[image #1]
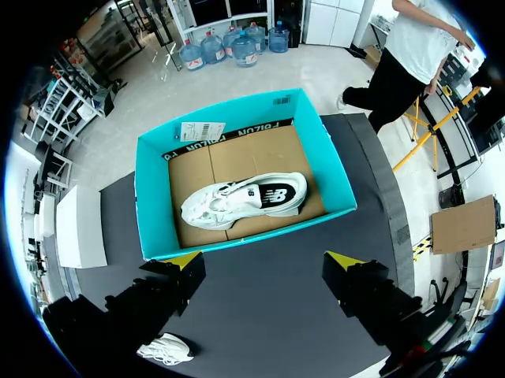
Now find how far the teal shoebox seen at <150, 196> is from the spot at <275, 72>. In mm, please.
1880 millimeters
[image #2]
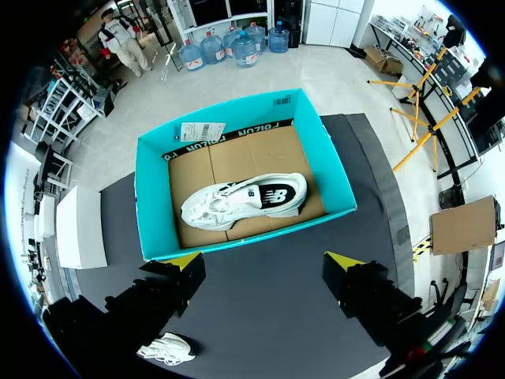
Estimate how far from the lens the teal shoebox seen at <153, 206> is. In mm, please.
319 millimeters
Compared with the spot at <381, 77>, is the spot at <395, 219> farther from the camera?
no
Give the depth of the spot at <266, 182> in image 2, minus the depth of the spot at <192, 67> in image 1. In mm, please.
-1186 millimeters
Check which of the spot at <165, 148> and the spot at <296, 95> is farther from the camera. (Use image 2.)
the spot at <165, 148>
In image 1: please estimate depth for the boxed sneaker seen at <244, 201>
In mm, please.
312 millimeters
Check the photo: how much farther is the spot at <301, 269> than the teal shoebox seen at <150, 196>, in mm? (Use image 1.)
60 millimeters
